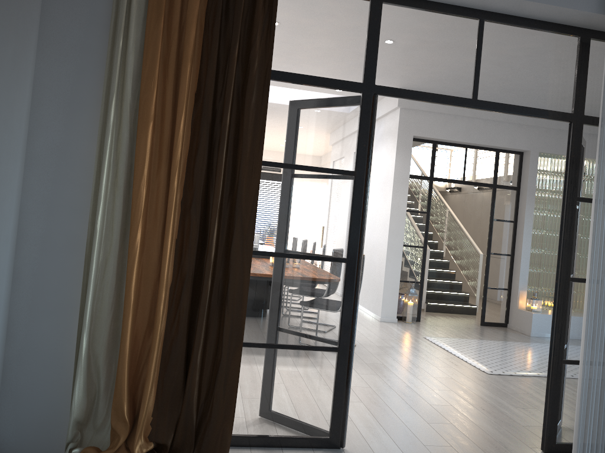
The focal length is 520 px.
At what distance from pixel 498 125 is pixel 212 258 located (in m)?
6.38

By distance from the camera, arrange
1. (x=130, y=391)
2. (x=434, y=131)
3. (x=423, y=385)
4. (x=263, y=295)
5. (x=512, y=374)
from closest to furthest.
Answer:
(x=130, y=391), (x=263, y=295), (x=423, y=385), (x=512, y=374), (x=434, y=131)

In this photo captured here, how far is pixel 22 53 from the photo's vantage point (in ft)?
7.88

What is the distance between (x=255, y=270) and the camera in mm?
2982

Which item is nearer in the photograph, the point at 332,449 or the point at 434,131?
the point at 332,449

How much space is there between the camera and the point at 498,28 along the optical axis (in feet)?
10.6

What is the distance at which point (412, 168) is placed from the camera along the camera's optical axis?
7747 millimetres

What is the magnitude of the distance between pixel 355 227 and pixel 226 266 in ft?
2.79

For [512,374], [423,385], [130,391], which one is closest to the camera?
[130,391]

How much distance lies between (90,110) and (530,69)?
2.61 m

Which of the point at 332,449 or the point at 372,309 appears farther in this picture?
the point at 372,309

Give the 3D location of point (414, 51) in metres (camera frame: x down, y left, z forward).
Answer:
(-0.97, -0.67, 3.15)

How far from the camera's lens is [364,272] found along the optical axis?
8402 millimetres

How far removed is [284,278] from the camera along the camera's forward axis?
3.01 meters

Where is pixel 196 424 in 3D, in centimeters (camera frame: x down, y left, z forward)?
(103, 51, 253)

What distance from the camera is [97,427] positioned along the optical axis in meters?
2.58

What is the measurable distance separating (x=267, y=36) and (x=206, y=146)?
64cm

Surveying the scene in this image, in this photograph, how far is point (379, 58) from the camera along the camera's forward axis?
3.11m

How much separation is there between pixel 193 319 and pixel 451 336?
16.4 ft

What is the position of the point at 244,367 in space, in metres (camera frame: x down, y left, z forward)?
(0.88, 0.33, 2.97)

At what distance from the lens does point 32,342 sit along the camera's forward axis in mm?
2571

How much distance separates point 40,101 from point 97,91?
0.27 m

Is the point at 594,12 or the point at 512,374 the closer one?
the point at 594,12
